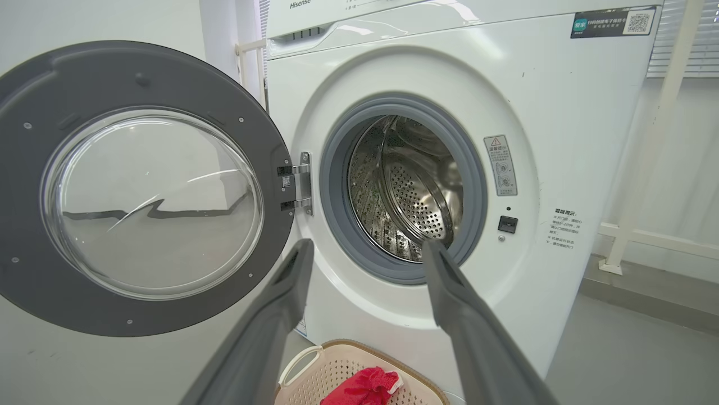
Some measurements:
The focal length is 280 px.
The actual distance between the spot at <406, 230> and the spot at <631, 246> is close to 100 cm.
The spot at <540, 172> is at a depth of 33 cm.
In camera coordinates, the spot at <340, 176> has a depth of 62 cm.
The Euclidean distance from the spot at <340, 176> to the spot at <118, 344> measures 82 cm.
